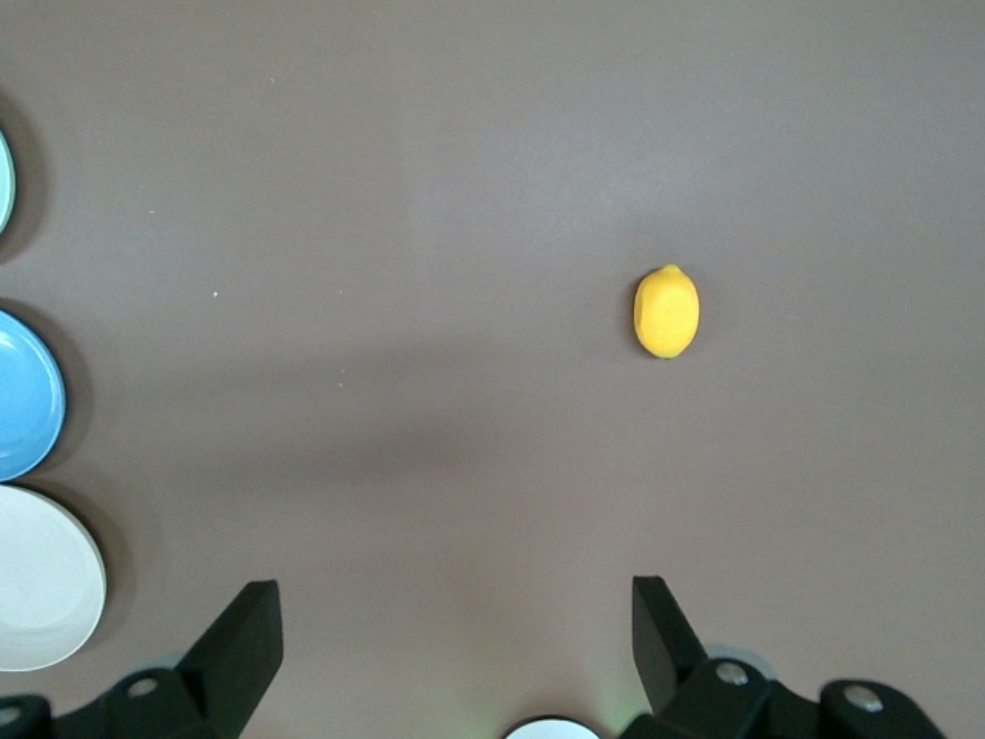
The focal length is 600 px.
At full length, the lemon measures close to 0.088 meters.
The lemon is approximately 0.059 meters in width.
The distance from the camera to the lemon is 0.566 meters.
